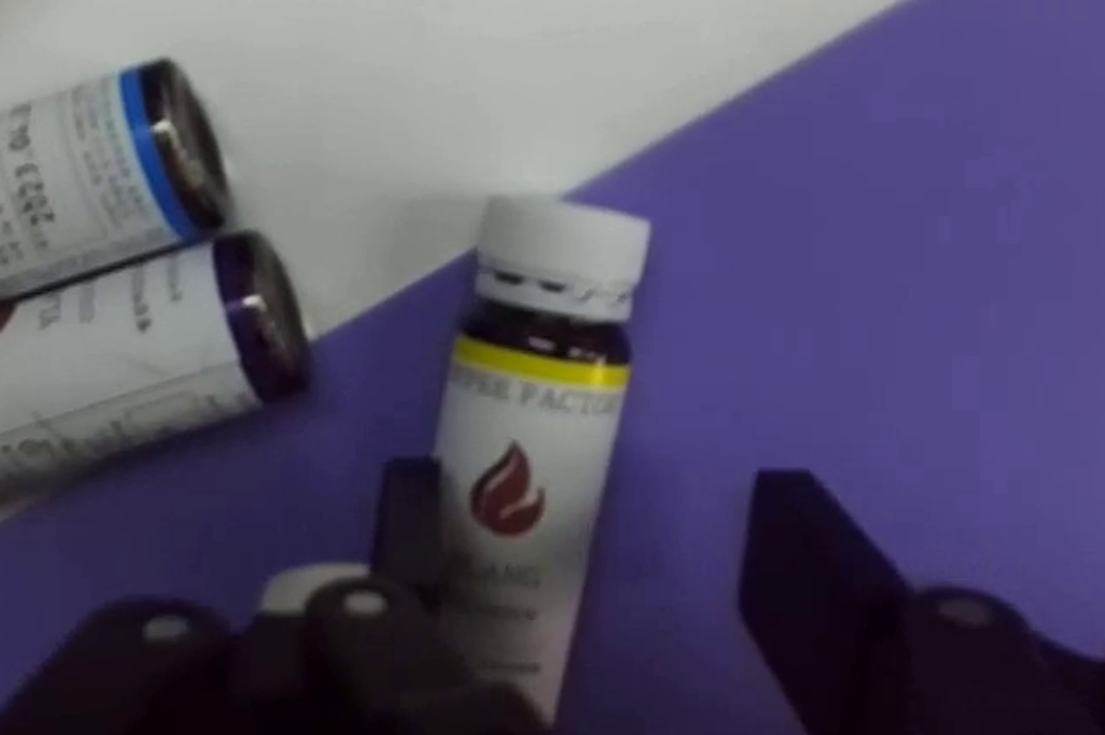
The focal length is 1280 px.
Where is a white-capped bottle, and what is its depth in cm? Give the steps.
Location: (541, 356)
Edges: (437, 435), (606, 471)
Size in pixels = sqrt((606 - 437)**2 + (471 - 435)**2) = 173 px
Real size ~ 2.3 cm
Distance = focal length * real size / size in pixels = 1280 * 2.3 / 173 = 17.0 cm
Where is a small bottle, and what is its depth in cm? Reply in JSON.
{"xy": [67, 185], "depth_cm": 16.3}
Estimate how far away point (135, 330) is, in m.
0.167
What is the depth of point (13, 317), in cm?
17.2
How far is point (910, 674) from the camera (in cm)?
11.5
